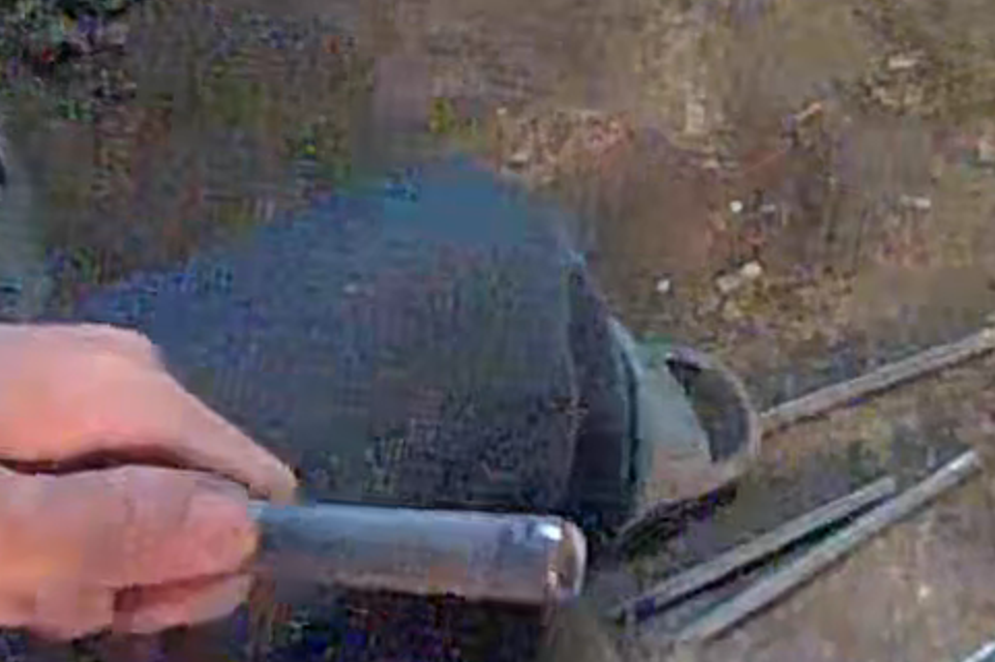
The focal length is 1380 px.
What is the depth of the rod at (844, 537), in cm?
96.3
